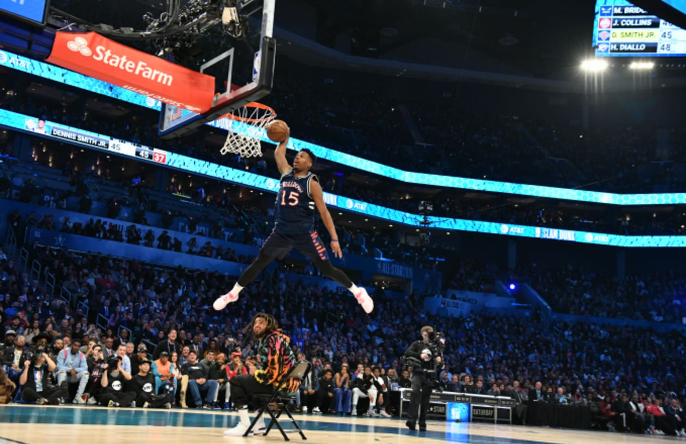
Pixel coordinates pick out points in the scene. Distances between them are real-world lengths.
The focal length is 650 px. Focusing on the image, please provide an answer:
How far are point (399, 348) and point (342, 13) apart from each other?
2476 cm

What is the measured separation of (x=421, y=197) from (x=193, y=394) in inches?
1372

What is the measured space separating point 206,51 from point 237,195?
32.7 m

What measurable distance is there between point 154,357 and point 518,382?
1395 centimetres

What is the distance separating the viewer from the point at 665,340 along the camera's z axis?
36875mm

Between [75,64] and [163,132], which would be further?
[163,132]

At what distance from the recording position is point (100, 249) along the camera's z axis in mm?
26453

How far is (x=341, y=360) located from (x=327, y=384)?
12.0 ft

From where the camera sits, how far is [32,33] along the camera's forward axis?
317 inches

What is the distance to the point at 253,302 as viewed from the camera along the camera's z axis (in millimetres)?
26172

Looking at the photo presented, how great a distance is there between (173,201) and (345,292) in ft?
33.6

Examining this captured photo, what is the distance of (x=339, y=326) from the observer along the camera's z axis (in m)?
28.4

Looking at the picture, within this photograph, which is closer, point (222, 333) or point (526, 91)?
point (222, 333)

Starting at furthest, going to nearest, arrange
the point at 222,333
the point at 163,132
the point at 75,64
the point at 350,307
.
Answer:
the point at 350,307 → the point at 222,333 → the point at 163,132 → the point at 75,64

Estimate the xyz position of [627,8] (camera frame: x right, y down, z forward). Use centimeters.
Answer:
(1493, -1121, 3412)

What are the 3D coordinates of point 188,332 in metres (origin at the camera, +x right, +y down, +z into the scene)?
(-4.89, 3.50, 20.61)

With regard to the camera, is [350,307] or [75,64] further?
[350,307]

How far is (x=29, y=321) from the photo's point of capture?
18.0 m

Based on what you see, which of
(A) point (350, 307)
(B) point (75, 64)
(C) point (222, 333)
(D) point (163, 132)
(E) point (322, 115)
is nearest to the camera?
(B) point (75, 64)

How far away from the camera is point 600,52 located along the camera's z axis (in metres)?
34.5

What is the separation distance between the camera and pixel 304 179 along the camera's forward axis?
7.09 m

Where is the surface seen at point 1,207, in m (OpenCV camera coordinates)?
(-13.41, -0.57, 25.56)

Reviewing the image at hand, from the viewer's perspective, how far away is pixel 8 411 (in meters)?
9.07
